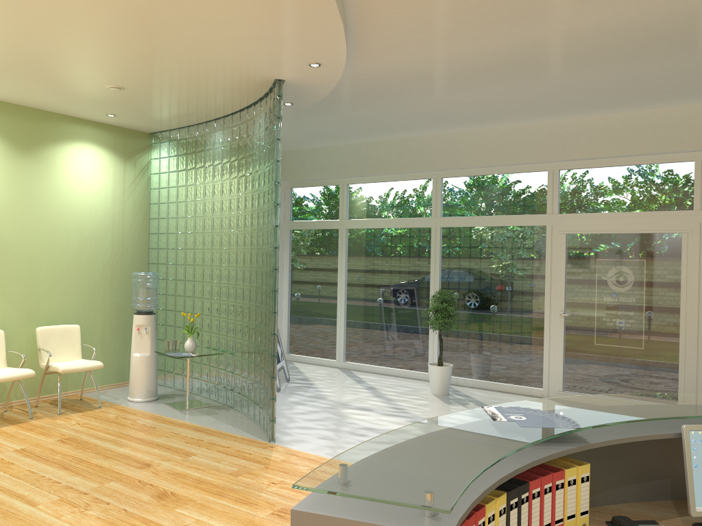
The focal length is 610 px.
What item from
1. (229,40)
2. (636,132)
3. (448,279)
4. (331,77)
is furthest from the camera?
(448,279)

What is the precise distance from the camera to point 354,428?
20.2ft

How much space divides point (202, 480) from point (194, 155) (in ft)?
14.1

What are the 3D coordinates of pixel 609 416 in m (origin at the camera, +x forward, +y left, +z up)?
(2.25, -0.96, -0.57)

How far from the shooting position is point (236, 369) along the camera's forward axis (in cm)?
678

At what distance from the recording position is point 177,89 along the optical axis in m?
5.99

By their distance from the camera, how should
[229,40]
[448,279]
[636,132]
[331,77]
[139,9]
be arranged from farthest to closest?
1. [448,279]
2. [636,132]
3. [331,77]
4. [229,40]
5. [139,9]

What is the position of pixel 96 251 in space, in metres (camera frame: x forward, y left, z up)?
(7.55, 3.16, 0.14)

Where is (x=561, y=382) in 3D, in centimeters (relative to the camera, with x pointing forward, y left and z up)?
(762, -263, -150)

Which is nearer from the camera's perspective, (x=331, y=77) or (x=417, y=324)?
(x=331, y=77)

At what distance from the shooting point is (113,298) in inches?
306

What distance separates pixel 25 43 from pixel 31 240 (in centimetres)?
279

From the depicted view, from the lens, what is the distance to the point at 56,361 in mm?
6859

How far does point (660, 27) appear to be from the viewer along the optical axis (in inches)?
180

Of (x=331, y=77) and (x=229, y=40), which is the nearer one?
(x=229, y=40)

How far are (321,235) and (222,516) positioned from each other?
20.5ft

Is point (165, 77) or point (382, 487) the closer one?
point (382, 487)

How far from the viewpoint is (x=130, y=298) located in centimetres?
796

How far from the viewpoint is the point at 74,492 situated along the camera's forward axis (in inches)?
171

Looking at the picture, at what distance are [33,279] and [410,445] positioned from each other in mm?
6350

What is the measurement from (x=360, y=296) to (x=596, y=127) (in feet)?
13.5

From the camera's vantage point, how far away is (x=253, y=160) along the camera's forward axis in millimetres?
6479

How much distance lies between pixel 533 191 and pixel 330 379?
12.4 feet
